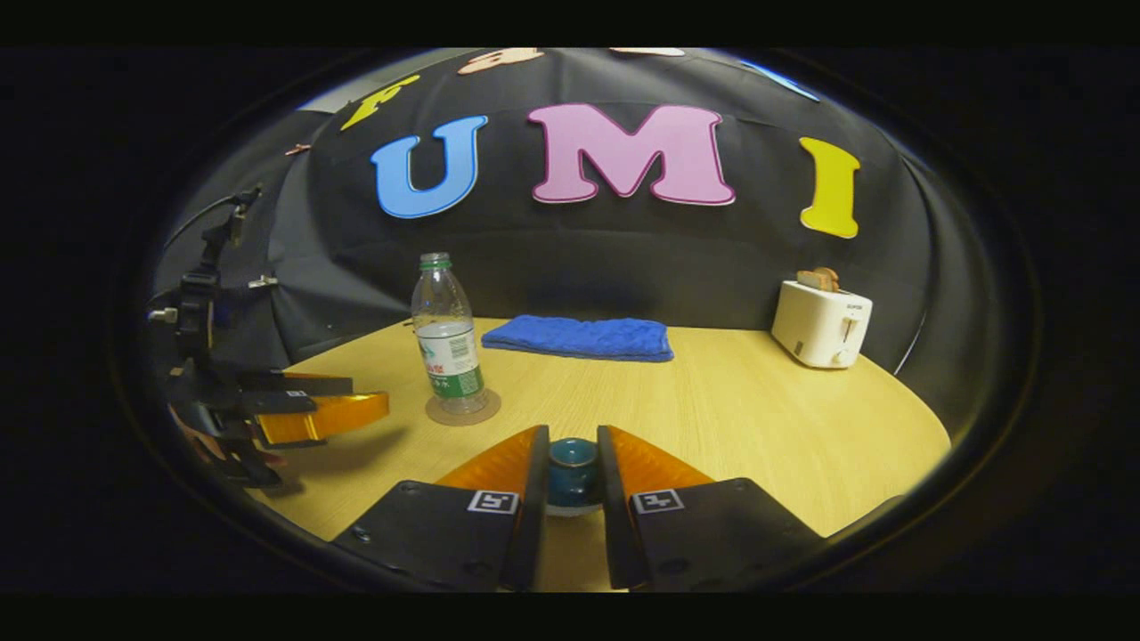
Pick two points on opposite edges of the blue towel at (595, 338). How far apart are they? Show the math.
True size ≈ 33.6 cm
Edges: (485, 334), (667, 341)
Size in the image = √((667 - 485)² + (341 - 334)²) = 182 px
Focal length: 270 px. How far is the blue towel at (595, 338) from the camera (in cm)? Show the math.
Distance = focal length · true size / size in the image = 270 · 33.6 / 182 = 49.8 cm
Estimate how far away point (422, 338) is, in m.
0.24
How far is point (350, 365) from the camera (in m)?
0.40
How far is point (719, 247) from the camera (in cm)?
44.1
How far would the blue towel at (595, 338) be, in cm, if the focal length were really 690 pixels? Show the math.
Distance = focal length · true size / size in the image = 690 · 33.6 / 182 = 127.4 cm
